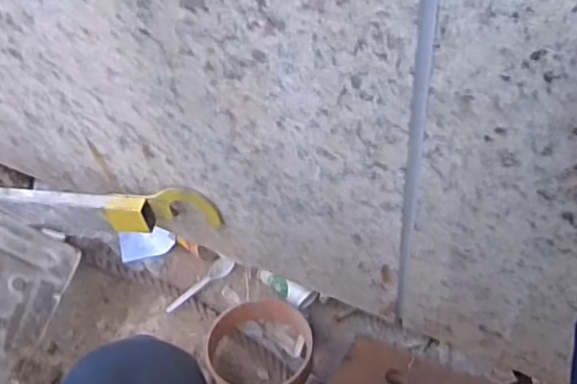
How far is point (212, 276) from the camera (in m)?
1.05
